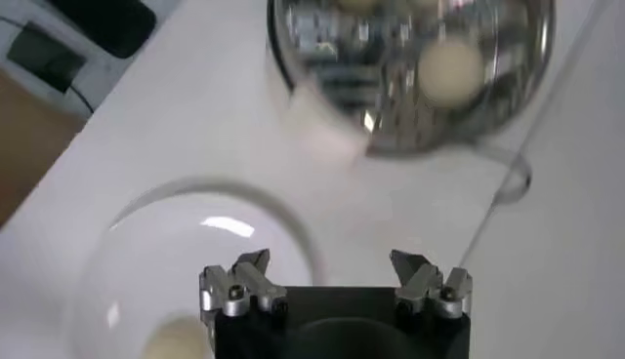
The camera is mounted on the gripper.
Question: Which of these two is further from the camera: the point at 70,311, the point at 508,189? Answer in JSON.
Answer: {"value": "point at 508,189"}

Question: Depth reading at the point at 421,338? Report lengths in inches. Answer in JSON.
Answer: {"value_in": 5.1}

Question: How far away from the viewer does the point at 562,254 sit? Report lengths in inches. Answer in JSON.
Answer: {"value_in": 22.7}

Question: So how far away from us is the point at 528,247 in this picture? Report lengths in inches. Answer in JSON.
Answer: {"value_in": 22.0}

Question: The point at 259,340 is it farther from camera than the point at 161,105? Answer in JSON.
Answer: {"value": false}

Question: In the actual world, the point at 70,311 is how far from the point at 161,105? Report lengths in inches. Answer in JSON.
Answer: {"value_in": 11.5}

